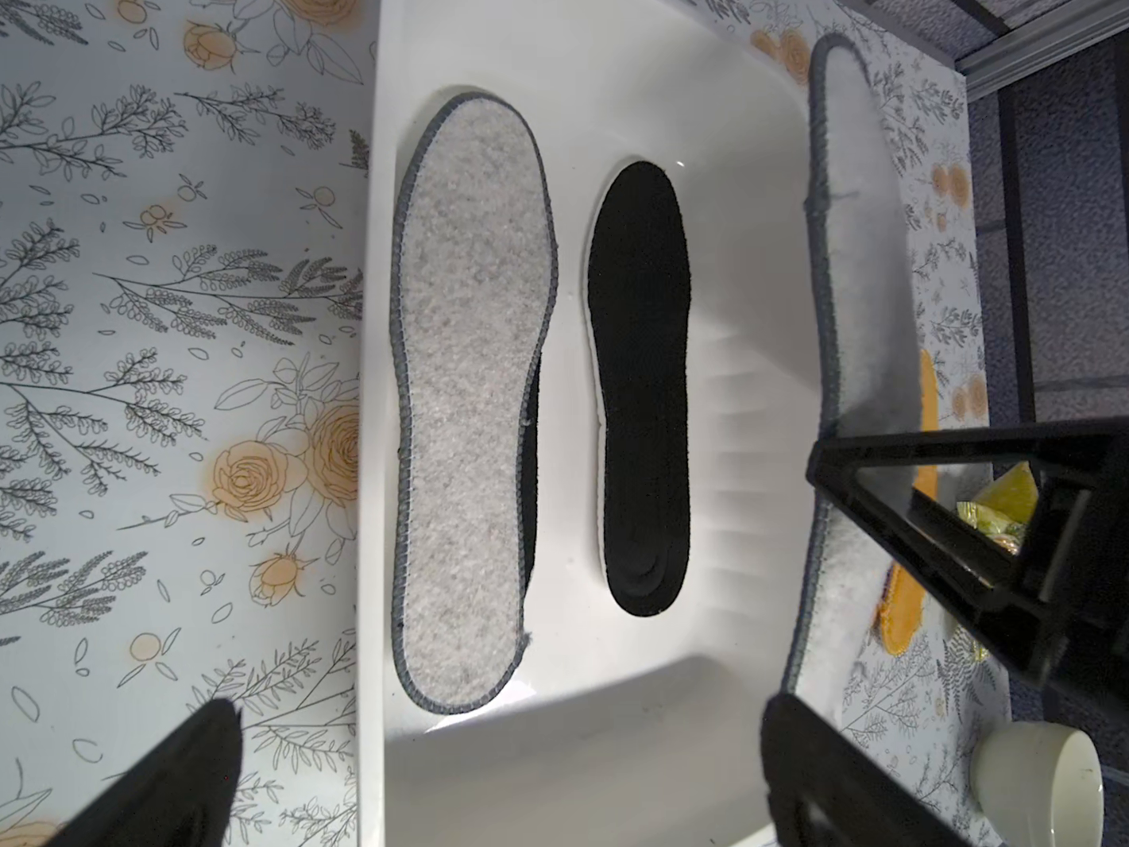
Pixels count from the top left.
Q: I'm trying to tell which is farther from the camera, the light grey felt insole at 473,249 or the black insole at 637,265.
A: the black insole
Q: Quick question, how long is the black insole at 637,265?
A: ~23.4 cm
